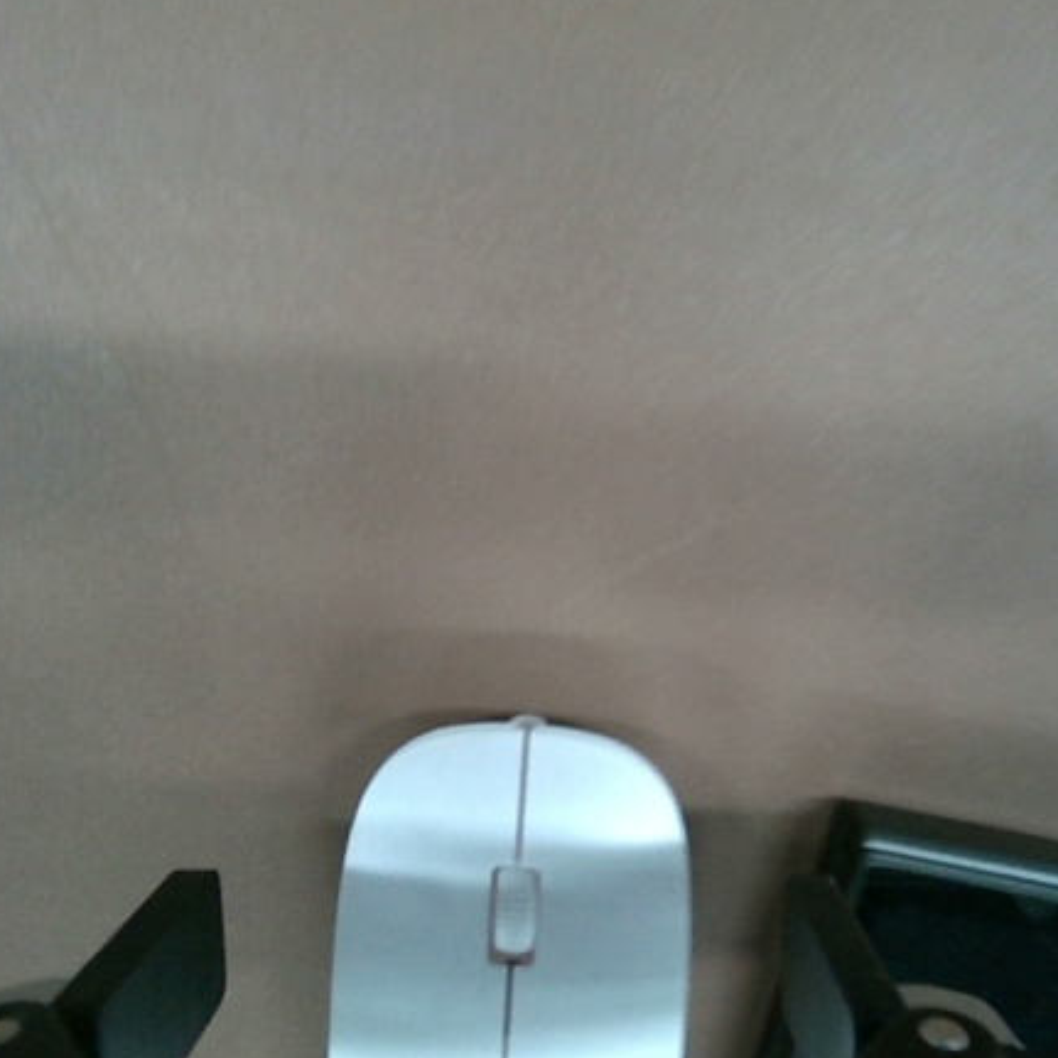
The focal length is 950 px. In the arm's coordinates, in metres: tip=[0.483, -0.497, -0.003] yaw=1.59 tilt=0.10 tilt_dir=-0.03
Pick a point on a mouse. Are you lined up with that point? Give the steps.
Mouse: pixel (514, 902)
Going straight down, the gripper lands at: (502, 929)
Offset right in the image ≈ 0.003 m
Offset up in the image ≈ 0.015 m
Image right, in the arm's axes = (cos(yaw), sin(yaw)) = (cos(1.59), sin(1.59)) = (-0.019, 1.000)
Image up, in the arm's axes = (-sin(yaw), cos(yaw)) = (-1.000, -0.019)
Move = offset right × image right + offset up × image up = 0.003 × (-0.019, 1.000) + 0.015 × (-1.000, -0.019) = (-0.015, 0.003) m
New position = tip + move = (0.483, -0.497) + (-0.015, 0.003) = (0.468, -0.494) m
Distance to move = √((-0.015)² + 0.003²) = 0.015 m
Lined up (within 0.02 m)? 0.015 < 0.02, so yes
